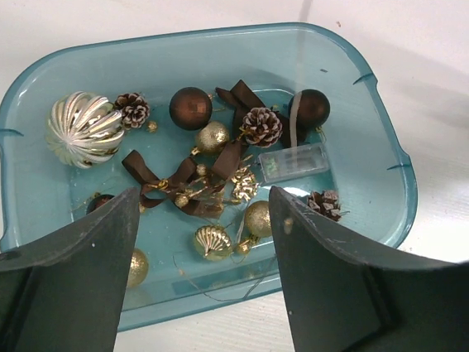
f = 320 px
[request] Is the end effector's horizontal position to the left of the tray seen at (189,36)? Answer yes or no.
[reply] No
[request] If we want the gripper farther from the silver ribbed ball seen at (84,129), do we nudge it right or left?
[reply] Right
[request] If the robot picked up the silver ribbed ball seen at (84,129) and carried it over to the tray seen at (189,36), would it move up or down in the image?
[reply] Up
